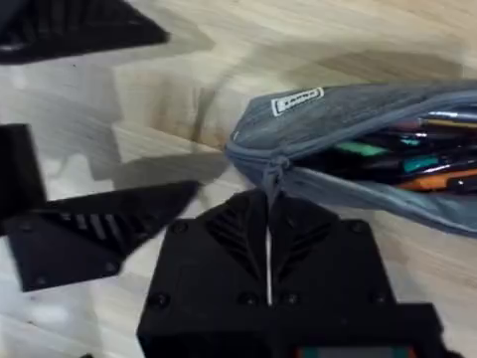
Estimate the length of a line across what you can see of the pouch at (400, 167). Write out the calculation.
Physical size: about 7.9 cm
Edges: (399, 215), (404, 82)
Apparent size = sqrt((404 - 399)^2 + (215 - 82)^2) = 133 px
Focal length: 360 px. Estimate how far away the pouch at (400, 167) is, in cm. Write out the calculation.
Distance = focal length * physical size / apparent size = 360 * 7.9 / 133 = 21.4 cm
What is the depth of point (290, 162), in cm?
21.0
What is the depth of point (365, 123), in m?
0.20
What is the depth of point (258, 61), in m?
0.29
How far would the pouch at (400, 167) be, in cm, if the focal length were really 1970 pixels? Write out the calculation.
Distance = focal length * physical size / apparent size = 1970 * 7.9 / 133 = 117.0 cm
